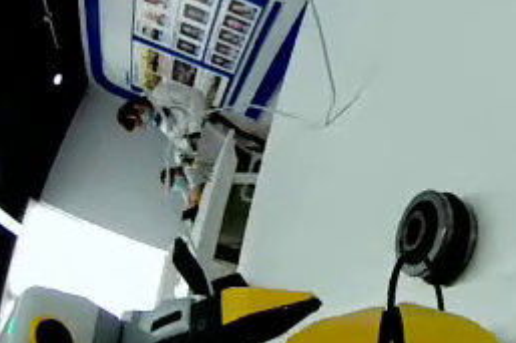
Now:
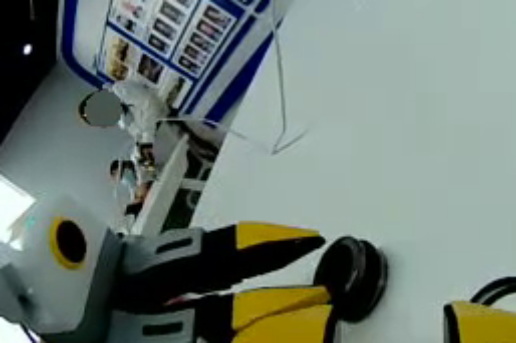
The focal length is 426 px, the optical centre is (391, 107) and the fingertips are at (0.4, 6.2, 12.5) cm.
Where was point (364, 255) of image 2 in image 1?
[450, 208]
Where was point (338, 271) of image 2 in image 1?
[422, 233]
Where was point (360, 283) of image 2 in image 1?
[450, 242]
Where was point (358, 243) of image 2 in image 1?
[441, 196]
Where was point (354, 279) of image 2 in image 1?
[442, 238]
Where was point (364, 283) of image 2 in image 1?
[454, 241]
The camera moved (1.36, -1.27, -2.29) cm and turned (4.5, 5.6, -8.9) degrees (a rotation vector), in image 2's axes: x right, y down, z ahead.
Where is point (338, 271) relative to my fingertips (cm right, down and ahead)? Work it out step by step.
In image 1: (422, 233)
Lens distortion: too large to triangulate
Estimated depth ≈ 20.0 cm
Right of the camera ≈ -2.7 cm
Down from the camera ≈ 8.2 cm
From the fingertips = (right, down, depth) - fingertips = (-2.7, 8.2, 20.0) - (0.4, 6.2, 12.5) = (-3.1, 2.0, 7.5) cm
Between the fingers? no
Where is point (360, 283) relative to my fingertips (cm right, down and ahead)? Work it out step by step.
In image 1: (450, 242)
Lens distortion: too large to triangulate
Estimated depth ≈ 19.0 cm
Right of the camera ≈ -1.5 cm
Down from the camera ≈ 8.4 cm
From the fingertips = (right, down, depth) - fingertips = (-1.5, 8.4, 19.0) - (0.4, 6.2, 12.5) = (-1.9, 2.2, 6.5) cm
Between the fingers? no
